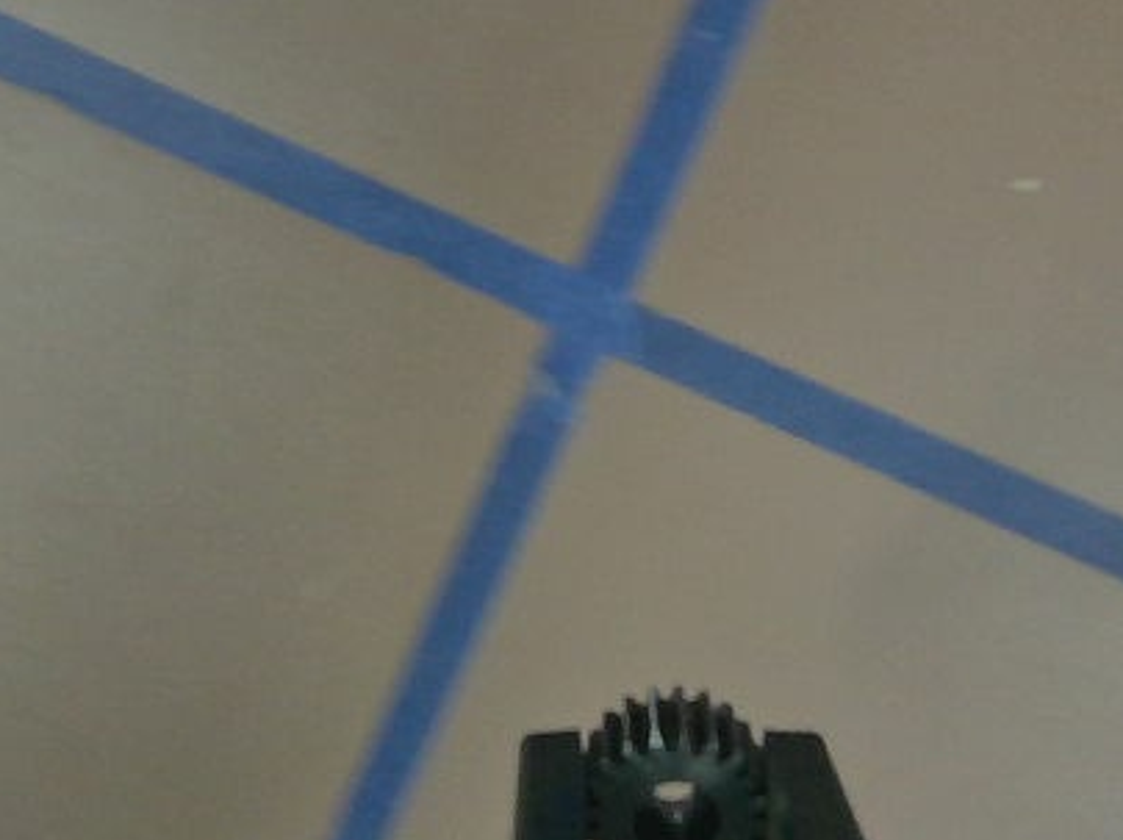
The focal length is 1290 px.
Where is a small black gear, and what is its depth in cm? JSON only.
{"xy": [672, 760], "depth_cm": 14.0}
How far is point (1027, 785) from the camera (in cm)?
23.2
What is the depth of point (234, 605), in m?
0.230
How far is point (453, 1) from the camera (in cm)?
19.9
